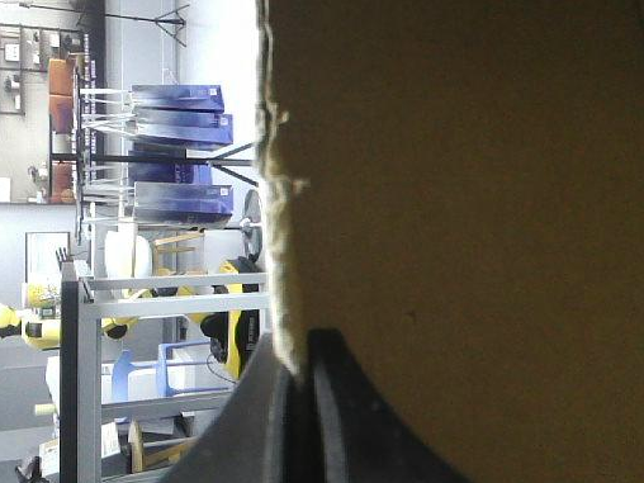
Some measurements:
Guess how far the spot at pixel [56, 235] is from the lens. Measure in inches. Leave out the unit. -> 220
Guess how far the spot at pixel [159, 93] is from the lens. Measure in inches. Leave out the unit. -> 95
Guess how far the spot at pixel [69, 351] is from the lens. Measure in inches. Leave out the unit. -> 68
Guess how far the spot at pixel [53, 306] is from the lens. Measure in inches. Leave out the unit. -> 101
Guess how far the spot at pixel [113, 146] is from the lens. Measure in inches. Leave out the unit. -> 96
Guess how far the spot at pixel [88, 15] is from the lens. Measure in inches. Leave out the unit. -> 222
